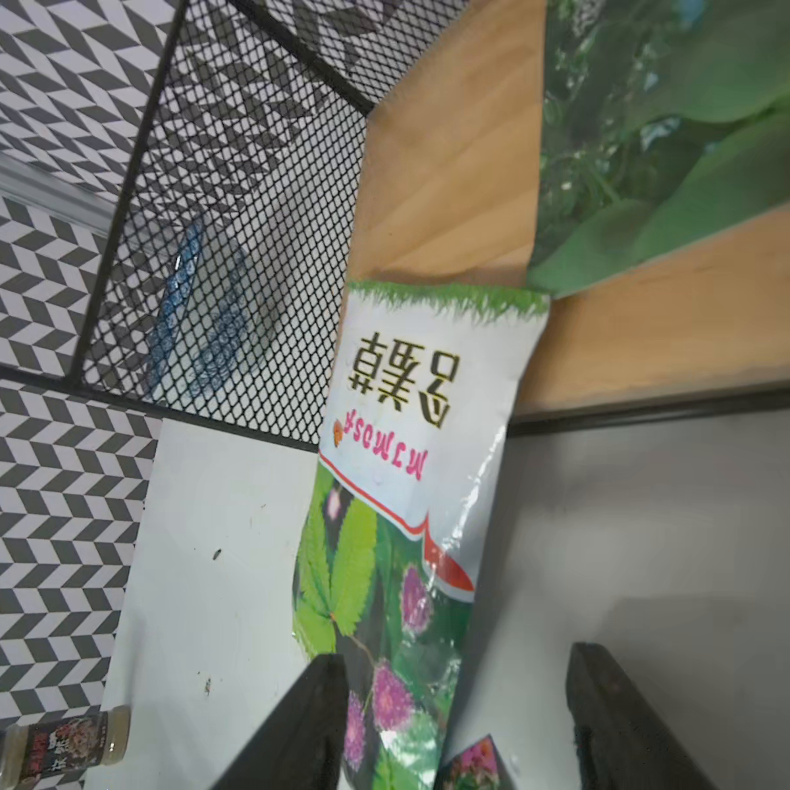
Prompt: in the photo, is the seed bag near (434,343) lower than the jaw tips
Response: no

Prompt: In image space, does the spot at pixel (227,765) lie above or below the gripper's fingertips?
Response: below

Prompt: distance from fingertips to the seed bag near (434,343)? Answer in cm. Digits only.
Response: 7.4

